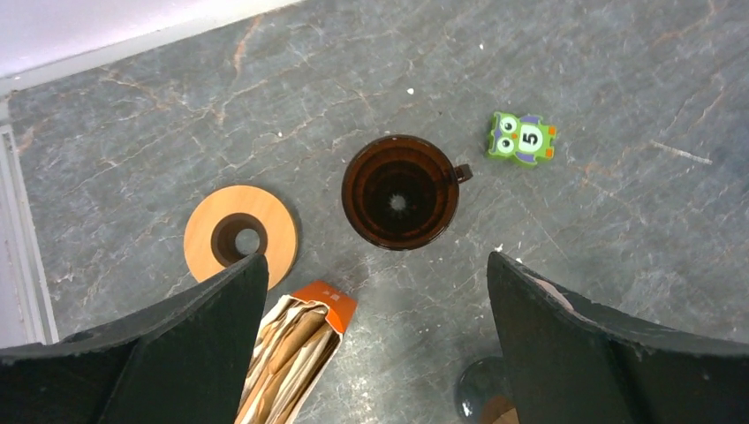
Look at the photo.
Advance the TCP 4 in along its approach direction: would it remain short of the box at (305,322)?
no
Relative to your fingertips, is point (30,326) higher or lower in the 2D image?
lower
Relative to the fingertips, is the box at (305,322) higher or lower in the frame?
lower
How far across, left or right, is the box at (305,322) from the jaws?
left 5.7 cm
